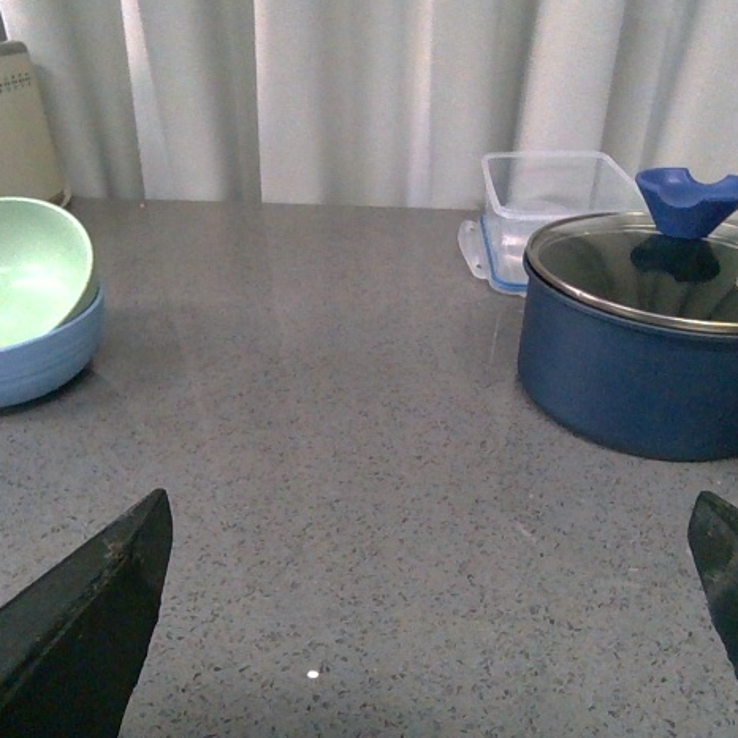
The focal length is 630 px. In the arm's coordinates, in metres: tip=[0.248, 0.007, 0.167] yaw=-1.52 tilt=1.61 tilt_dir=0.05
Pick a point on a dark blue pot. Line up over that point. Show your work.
Dark blue pot: pixel (661, 349)
Where the gripper would land: below the image
Error right in the image ~ 0.138 m
Error up in the image ~ 0.207 m
Image right, in the arm's axes = (cos(yaw), sin(yaw)) = (cos(-1.52), sin(-1.52)) = (0.051, -0.999)
Image up, in the arm's axes = (-sin(yaw), cos(yaw)) = (0.999, 0.051)
Move = error right * image right + error up * image up = 0.138 * (0.051, -0.999) + 0.207 * (0.999, 0.051) = (0.214, -0.127) m
Goal = tip + move = (0.248, 0.007) + (0.214, -0.127) = (0.462, -0.120) m
Distance to move = sqrt(0.214**2 + (-0.127)**2) = 0.249 m
Lined up already (within 0.02 m)? 0.249 >= 0.02, so no
